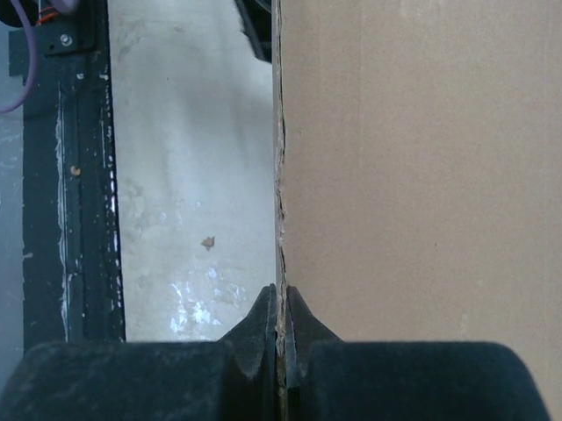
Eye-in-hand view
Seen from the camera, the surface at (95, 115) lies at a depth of 19 in.
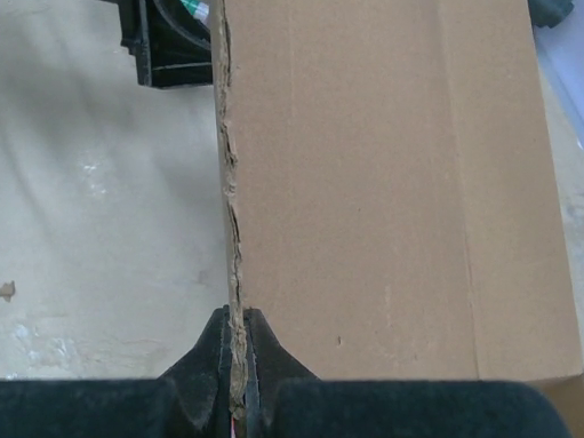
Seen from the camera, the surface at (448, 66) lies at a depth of 9 in.
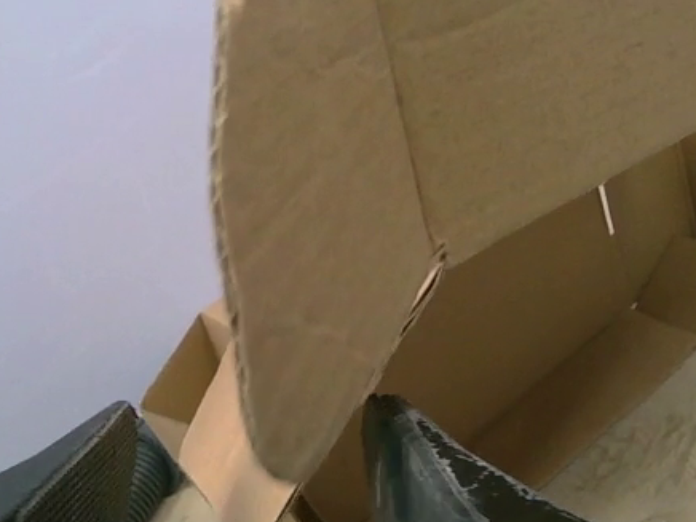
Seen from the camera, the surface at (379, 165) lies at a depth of 3 in.
